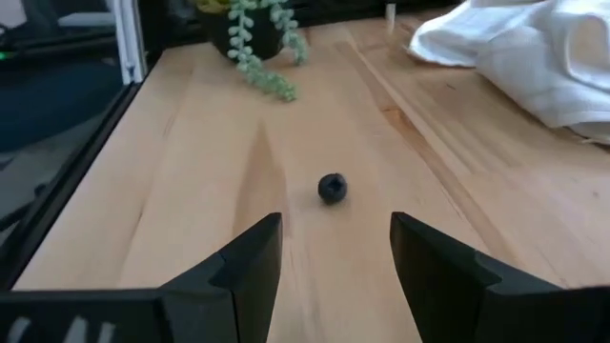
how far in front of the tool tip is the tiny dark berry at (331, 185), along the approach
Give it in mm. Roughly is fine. Estimated 52 mm.
